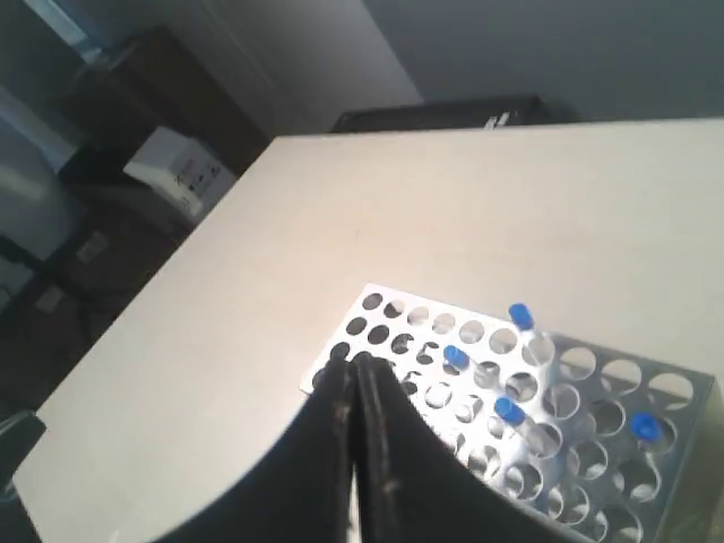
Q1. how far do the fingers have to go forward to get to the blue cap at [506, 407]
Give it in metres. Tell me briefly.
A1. That'd be 0.200 meters.

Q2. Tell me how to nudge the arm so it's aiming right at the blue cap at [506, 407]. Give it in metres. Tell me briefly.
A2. 0.097 meters to the right and 0.151 meters down.

